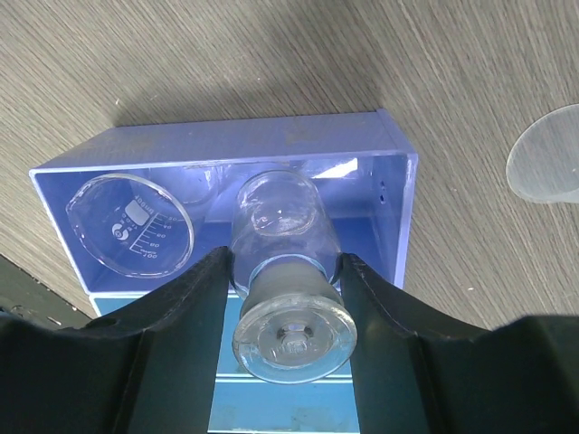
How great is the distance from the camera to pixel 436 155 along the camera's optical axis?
21.6cm

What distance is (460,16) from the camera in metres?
0.175

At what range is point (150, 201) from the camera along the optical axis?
0.745 feet

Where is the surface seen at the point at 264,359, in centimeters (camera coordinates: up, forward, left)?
(-4.5, 11.0, 0.8)

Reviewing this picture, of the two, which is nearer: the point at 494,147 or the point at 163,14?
the point at 163,14

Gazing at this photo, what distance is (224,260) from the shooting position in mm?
135

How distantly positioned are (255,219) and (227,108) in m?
0.090

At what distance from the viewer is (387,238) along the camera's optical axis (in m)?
0.180

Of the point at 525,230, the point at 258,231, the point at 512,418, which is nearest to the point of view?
the point at 512,418

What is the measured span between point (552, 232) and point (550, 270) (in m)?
0.037

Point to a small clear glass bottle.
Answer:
[279, 210]

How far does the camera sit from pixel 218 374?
23.0 centimetres

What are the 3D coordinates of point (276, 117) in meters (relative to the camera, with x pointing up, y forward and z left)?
(0.057, 0.206, 0.008)

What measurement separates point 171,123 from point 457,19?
0.166 meters

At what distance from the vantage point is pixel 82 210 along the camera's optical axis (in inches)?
6.64

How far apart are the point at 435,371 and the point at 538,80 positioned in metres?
0.201

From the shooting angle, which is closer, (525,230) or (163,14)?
(163,14)

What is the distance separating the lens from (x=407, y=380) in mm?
64

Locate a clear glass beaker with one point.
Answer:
[131, 224]
